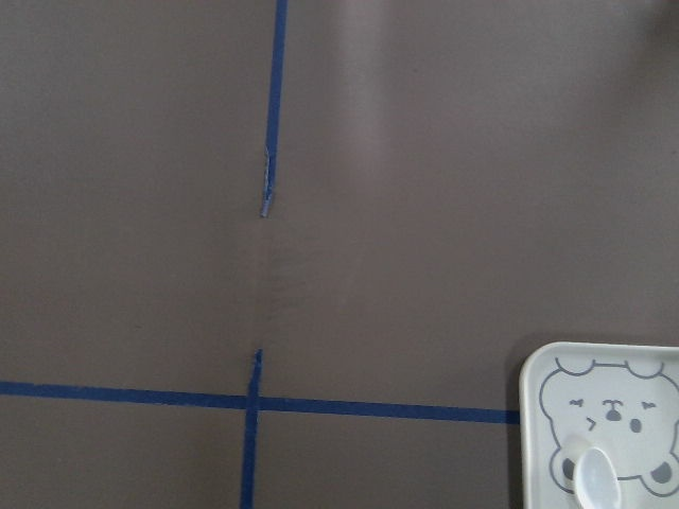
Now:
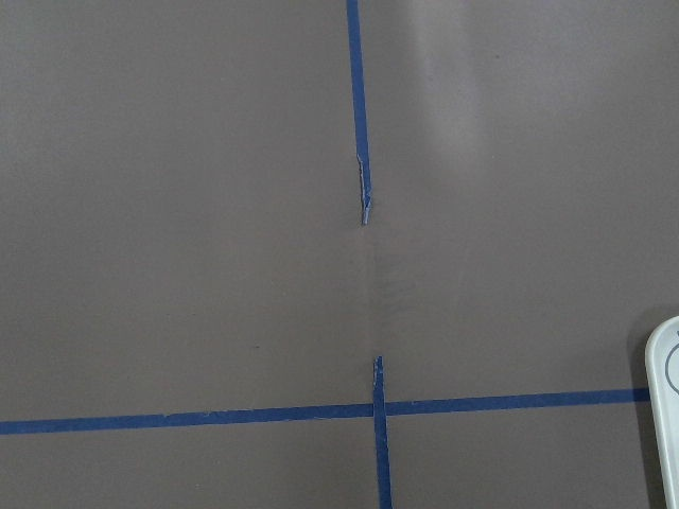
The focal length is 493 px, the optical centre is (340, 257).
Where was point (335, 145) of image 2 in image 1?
[246, 137]
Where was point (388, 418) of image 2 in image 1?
[260, 412]
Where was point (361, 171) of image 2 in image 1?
[267, 165]
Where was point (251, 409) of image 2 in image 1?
[123, 390]
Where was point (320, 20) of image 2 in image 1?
[250, 16]
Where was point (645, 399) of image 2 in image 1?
[516, 421]
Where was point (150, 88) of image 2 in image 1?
[72, 62]
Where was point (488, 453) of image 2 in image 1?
[354, 458]
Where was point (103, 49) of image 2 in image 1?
[33, 19]
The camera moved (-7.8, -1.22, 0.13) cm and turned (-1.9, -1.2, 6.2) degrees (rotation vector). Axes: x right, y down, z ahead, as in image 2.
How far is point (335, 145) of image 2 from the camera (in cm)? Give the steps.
In image 1: (246, 137)
Lens distortion: small
Without the rotation = (246, 137) rotated by (1.9, 1.2, -6.2) degrees = (243, 130)
Disparity in x = 243 - 335 = -92 px
Pixels from centre = 243 - 340 = -97 px
Depth = (focal length · move right - pixels from centre · move ahead) / disparity = (493 · (-7.8) - (-97) · 0.13) / (-92) = (-3845.4 - (-12.61)) / (-92) = -3832.79 / (-92) = 41.7 cm
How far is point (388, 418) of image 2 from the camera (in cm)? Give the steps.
In image 1: (260, 412)
Lens distortion: small
Without the rotation = (260, 412) rotated by (1.9, 1.2, -6.2) degrees = (287, 401)
Disparity in x = 287 - 388 = -101 px
Pixels from centre = 287 - 340 = -53 px
Depth = (focal length · move right - pixels from centre · move ahead) / disparity = (493 · (-7.8) - (-53) · 0.13) / (-101) = (-3845.4 - (-6.89)) / (-101) = -3838.51 / (-101) = 38.0 cm
